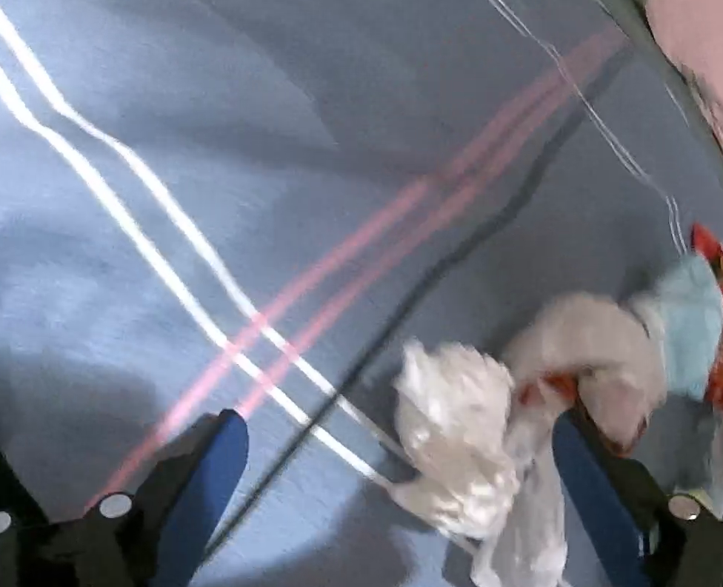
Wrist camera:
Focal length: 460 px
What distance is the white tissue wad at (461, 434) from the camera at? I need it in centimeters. 13.6 centimeters.
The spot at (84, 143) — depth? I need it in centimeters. 11.8 centimeters.
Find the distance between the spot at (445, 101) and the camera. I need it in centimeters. 21.7 centimeters.
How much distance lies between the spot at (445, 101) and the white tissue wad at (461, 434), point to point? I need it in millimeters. 166 millimeters.
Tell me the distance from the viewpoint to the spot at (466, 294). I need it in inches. 7.4 inches.
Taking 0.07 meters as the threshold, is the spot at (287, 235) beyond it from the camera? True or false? True.
